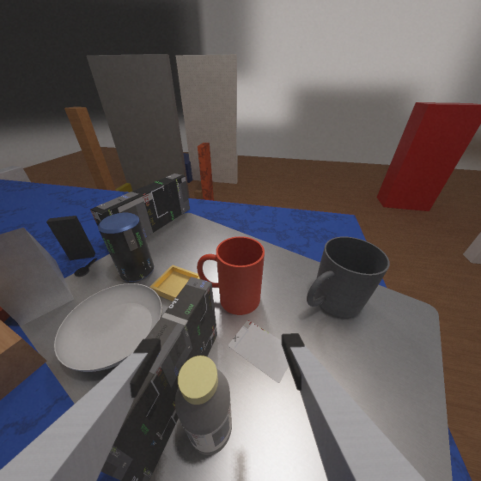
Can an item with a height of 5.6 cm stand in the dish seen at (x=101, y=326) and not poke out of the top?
No
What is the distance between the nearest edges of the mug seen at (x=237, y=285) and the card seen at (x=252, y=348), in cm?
1.2 cm
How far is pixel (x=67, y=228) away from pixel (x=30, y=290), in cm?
14.2 cm
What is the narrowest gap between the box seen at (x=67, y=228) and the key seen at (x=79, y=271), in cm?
1.1 cm
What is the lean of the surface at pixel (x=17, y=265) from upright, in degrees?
0 degrees
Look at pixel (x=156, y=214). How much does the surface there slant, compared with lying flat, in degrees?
90 degrees
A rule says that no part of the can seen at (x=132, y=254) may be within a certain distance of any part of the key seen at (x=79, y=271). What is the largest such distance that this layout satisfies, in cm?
6.7 cm
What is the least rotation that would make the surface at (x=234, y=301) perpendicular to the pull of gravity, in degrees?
90 degrees
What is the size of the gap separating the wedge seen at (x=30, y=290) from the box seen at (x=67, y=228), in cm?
2.2 cm
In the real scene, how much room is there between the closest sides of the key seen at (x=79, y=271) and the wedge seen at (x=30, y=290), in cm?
1.7 cm
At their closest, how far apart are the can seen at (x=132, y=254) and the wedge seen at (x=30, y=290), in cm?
8.0 cm
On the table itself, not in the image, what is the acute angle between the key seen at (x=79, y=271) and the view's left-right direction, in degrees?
80 degrees
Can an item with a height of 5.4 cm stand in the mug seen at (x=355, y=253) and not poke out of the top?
Yes
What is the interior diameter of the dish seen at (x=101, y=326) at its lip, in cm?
14.0 cm
